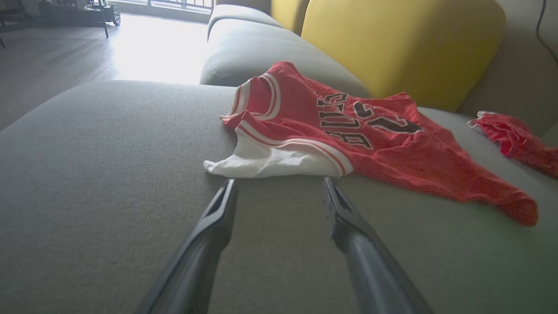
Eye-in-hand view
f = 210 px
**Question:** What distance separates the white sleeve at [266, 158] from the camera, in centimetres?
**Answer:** 23.7 cm.

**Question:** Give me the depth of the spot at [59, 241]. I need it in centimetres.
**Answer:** 14.7 cm.

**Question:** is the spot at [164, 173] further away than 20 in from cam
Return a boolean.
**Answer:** False

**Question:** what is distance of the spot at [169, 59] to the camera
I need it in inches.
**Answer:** 60.3 in.

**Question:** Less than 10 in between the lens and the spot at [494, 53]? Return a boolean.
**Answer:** False

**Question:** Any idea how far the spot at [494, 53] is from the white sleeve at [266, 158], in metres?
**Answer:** 0.854 m.

